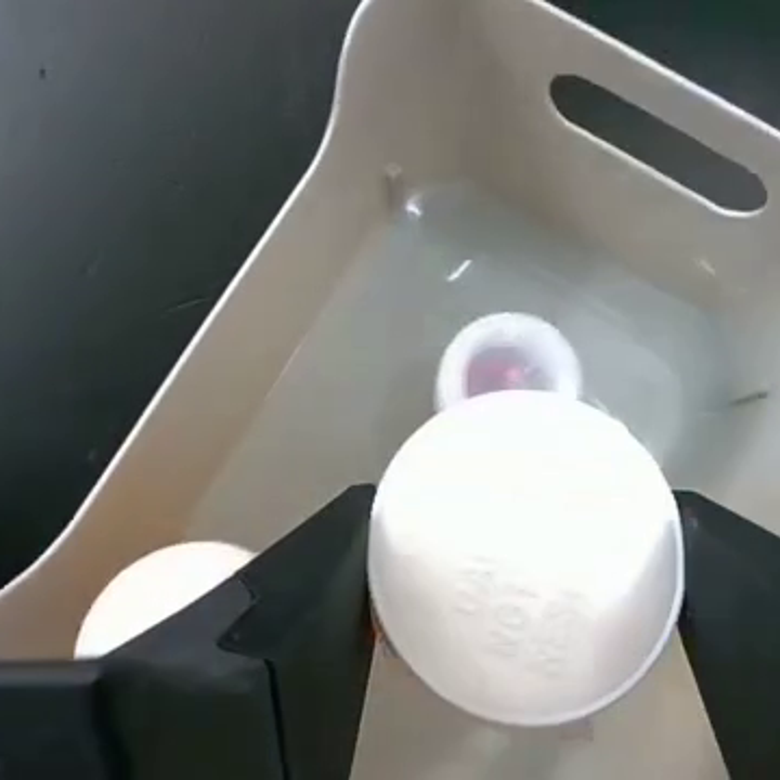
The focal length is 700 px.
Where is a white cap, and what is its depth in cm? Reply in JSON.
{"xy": [525, 534], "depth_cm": 9.5}
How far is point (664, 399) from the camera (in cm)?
21.4
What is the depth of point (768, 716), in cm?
7.6
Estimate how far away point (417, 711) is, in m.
0.197
